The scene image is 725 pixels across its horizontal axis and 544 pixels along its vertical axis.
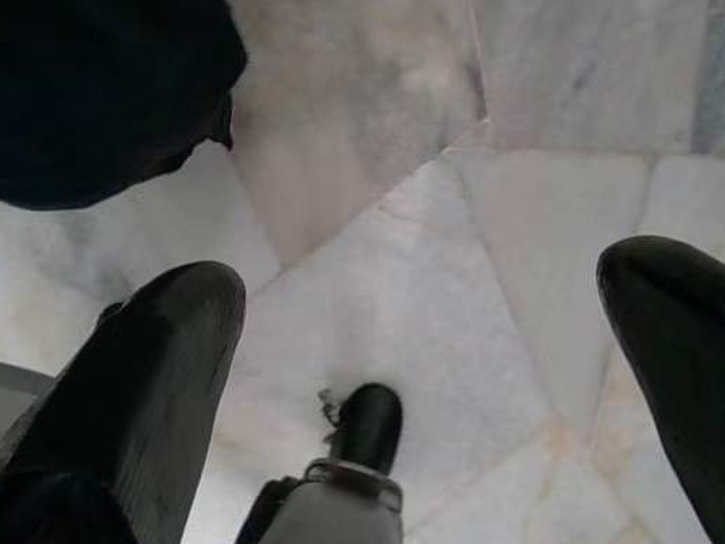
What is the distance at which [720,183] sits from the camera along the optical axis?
2.160 feet

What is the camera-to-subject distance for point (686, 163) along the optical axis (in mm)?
658

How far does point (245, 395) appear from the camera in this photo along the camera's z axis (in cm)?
64.9

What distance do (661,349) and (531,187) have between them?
0.597 m

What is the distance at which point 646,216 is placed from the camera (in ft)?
2.151

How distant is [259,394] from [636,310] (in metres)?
0.595

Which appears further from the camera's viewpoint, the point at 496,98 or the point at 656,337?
the point at 496,98

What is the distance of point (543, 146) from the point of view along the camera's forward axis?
25.77 inches

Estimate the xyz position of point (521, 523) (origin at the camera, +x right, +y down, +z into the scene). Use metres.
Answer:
(0.183, 0.288, 0.654)

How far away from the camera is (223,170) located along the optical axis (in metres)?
0.648

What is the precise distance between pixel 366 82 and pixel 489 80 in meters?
0.139

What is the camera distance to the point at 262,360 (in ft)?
2.127

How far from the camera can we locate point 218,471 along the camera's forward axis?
2.128 feet

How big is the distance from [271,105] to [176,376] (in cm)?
61.8

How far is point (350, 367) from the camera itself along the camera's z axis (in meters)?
0.649

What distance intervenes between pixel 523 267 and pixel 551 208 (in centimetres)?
7.3

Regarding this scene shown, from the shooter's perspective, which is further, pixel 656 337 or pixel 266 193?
pixel 266 193

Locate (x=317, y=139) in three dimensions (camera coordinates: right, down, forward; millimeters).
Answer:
(-50, -149, 650)

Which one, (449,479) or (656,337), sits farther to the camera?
(449,479)

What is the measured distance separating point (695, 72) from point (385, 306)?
44.0 cm

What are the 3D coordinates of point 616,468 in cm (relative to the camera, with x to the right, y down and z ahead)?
(29.0, 22.4, 65.4)
